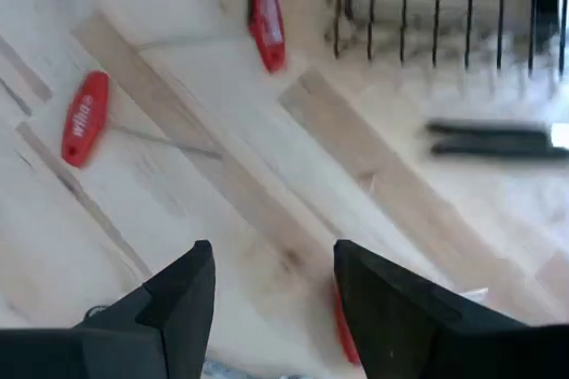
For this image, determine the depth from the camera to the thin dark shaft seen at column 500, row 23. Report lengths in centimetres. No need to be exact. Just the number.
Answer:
30
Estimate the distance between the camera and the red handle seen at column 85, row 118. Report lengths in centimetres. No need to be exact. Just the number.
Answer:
27
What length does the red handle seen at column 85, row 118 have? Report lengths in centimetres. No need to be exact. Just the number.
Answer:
8
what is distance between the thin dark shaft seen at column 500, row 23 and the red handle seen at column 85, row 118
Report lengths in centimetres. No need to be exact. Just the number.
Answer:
36
